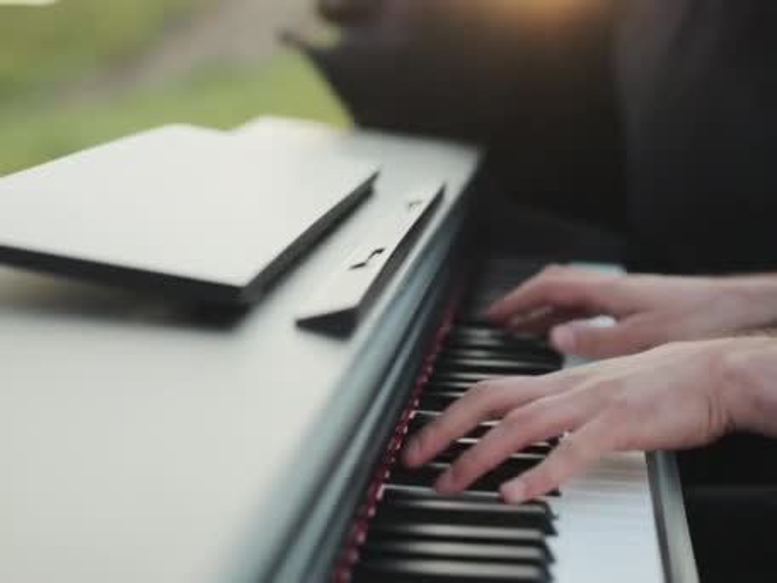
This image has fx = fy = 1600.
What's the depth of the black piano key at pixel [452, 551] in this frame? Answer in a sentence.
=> The black piano key at pixel [452, 551] has a depth from the camera of 770 mm.
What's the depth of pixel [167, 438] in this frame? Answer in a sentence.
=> Pixel [167, 438] has a depth from the camera of 714 mm.
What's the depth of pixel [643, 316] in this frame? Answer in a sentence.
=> Pixel [643, 316] has a depth from the camera of 1057 mm.
